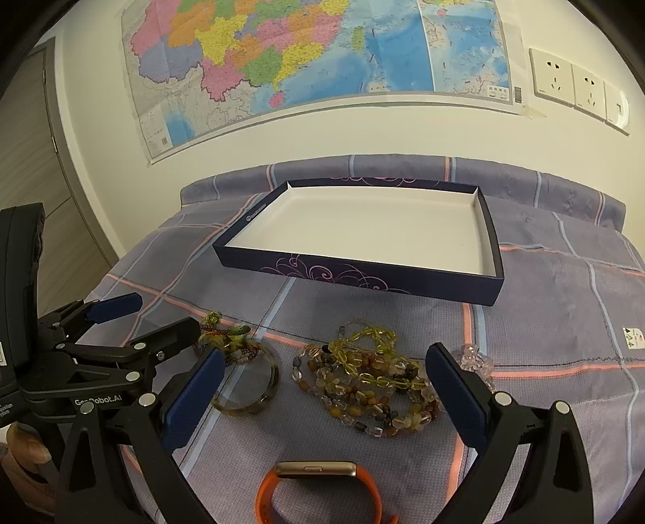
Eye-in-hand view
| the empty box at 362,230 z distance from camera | 0.284 metres |
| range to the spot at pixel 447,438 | 0.109 metres |
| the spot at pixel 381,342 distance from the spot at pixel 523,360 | 0.111 metres |
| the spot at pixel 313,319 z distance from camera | 0.201 metres |
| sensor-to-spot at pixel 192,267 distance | 0.300 metres |
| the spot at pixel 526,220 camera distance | 0.239 metres |
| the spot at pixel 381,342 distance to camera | 0.169 metres |
